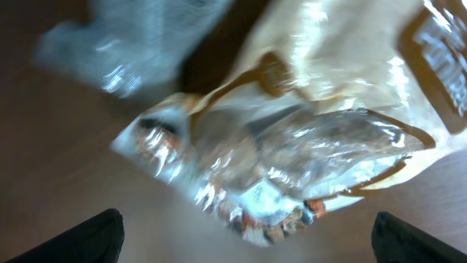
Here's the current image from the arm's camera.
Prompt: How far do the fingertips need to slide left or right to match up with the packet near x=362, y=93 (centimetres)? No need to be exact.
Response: Approximately 7 cm to the right.

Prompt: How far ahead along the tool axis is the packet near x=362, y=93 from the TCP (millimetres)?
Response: Around 81 mm to go.

